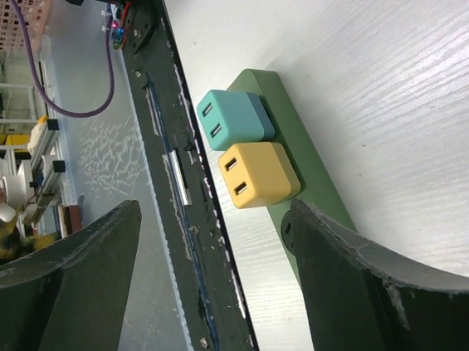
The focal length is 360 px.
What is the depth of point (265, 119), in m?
0.262
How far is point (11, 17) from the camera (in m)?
0.831
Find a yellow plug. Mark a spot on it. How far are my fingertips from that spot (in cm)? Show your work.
Where the fingertips would meet: pixel (213, 206), depth ≈ 15.0 cm
Yellow plug: pixel (259, 174), depth ≈ 22.9 cm
Forward = object depth − fingertip depth = 22.9 − 15.0 = 7.9 cm
Right of the fingertips ≈ 2.8 cm
Down from the fingertips ≈ -1.1 cm
Total distance = √(forward² + right² + down²) = √(7.9² + 2.8² + (-1.1)²) = 8.5 cm
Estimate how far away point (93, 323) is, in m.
0.093
